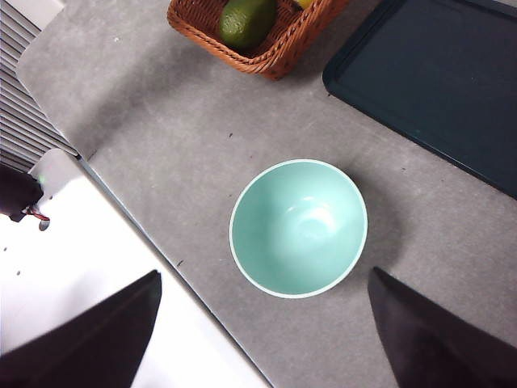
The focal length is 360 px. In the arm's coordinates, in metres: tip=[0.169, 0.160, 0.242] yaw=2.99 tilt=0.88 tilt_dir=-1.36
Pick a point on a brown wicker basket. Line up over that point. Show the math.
Brown wicker basket: at (195, 18)
Spot straight below the gripper: (365, 332)
Error right in the picture ≈ -0.168 m
Error up in the picture ≈ 0.377 m
Picture right, in the arm's axes = (cos(yaw), sin(yaw)) = (cos(2.99), sin(2.99)) = (-0.989, 0.151)
Picture up, in the arm's axes = (-sin(yaw), cos(yaw)) = (-0.151, -0.989)
Move = error right × picture right + error up × picture up = -0.168 × (-0.989, 0.151) + 0.377 × (-0.151, -0.989) = (0.109, -0.398) m
New position = tip + move = (0.169, 0.160) + (0.109, -0.398) = (0.278, -0.238) m
Distance to move = √(0.109² + (-0.398)²) = 0.413 m
Lined up before the move (within 0.02 m)? 0.413 ≥ 0.02, so no
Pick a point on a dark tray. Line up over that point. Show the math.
Dark tray: at (428, 66)
Spot straight below the gripper: (365, 332)
Error right in the picture ≈ 0.090 m
Error up in the picture ≈ 0.248 m
Picture right, in the arm's axes = (cos(yaw), sin(yaw)) = (cos(2.99), sin(2.99)) = (-0.989, 0.151)
Picture up, in the arm's axes = (-sin(yaw), cos(yaw)) = (-0.151, -0.989)
Move = error right × picture right + error up × picture up = 0.090 × (-0.989, 0.151) + 0.248 × (-0.151, -0.989) = (-0.126, -0.232) m
New position = tip + move = (0.169, 0.160) + (-0.126, -0.232) = (0.043, -0.072) m
Distance to move = √((-0.126)² + (-0.232)²) = 0.264 m
Lined up before the move (within 0.02 m)? 0.264 ≥ 0.02, so no
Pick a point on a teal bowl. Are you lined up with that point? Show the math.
Teal bowl: at (299, 222)
Spot straight below the gripper: (365, 332)
Error right in the picture ≈ -0.052 m
Error up in the picture ≈ 0.101 m
Picture right, in the arm's axes = (cos(yaw), sin(yaw)) = (cos(2.99), sin(2.99)) = (-0.989, 0.151)
Picture up, in the arm's axes = (-sin(yaw), cos(yaw)) = (-0.151, -0.989)
Move = error right × picture right + error up × picture up = -0.052 × (-0.989, 0.151) + 0.101 × (-0.151, -0.989) = (0.036, -0.108) m
New position = tip + move = (0.169, 0.160) + (0.036, -0.108) = (0.205, 0.052) m
Distance to move = √(0.036² + (-0.108)²) = 0.114 m
Lined up (within 0.02 m)? 0.114 ≥ 0.02, so no
